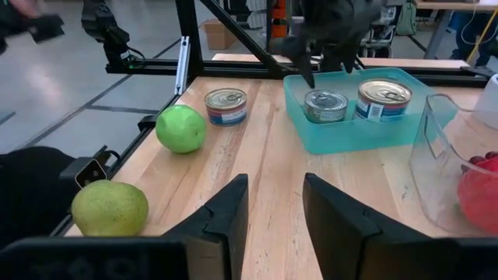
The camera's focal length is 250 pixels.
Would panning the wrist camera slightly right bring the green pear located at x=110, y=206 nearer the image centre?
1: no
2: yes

1

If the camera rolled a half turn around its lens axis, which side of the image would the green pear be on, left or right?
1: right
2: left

1

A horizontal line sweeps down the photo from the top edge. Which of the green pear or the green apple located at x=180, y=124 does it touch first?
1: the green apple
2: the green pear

1

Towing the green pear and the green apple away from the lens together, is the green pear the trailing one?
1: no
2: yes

2

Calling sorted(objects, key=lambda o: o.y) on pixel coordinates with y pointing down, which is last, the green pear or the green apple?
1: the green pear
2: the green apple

1

